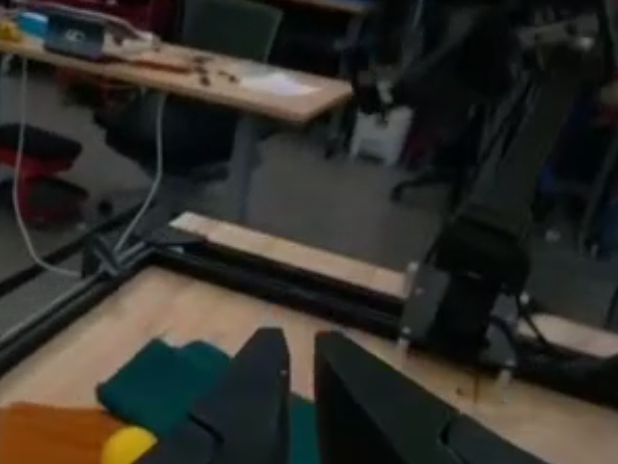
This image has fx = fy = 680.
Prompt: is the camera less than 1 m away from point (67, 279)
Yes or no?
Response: no

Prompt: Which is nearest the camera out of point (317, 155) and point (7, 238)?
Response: point (7, 238)

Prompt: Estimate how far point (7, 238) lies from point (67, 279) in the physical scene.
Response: 0.43 m

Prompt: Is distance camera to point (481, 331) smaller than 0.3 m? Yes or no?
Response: no

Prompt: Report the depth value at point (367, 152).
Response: 4.91 m

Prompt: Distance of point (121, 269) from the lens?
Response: 0.75 m

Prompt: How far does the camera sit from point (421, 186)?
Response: 4.44 m

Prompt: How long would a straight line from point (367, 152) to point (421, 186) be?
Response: 0.62 m

